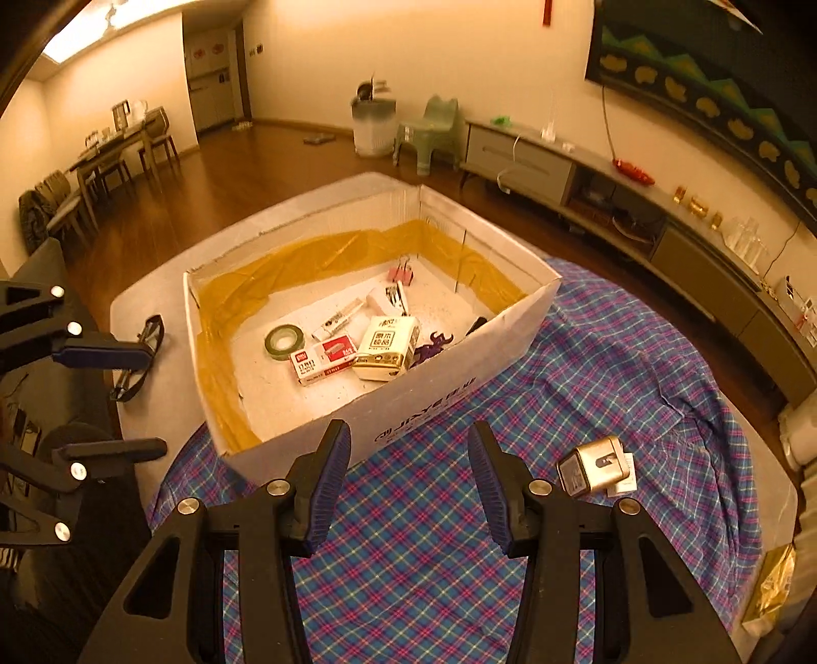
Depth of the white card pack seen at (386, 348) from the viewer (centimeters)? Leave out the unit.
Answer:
31.4
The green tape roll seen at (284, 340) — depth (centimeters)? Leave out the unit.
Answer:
35.7
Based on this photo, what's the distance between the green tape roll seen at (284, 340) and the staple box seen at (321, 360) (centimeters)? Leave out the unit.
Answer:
6.9
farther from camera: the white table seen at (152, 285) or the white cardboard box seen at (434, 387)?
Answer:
white table
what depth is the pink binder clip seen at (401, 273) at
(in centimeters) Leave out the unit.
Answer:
42.1
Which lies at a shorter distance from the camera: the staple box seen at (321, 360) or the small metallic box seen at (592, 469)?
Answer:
small metallic box
